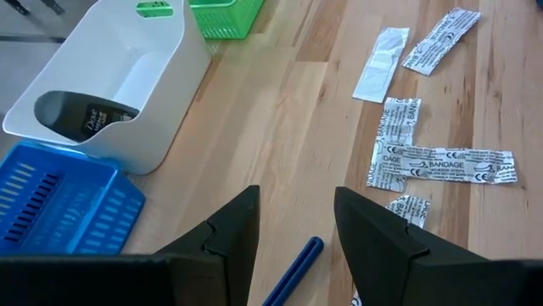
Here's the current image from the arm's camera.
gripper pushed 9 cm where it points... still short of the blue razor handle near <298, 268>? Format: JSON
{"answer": false}
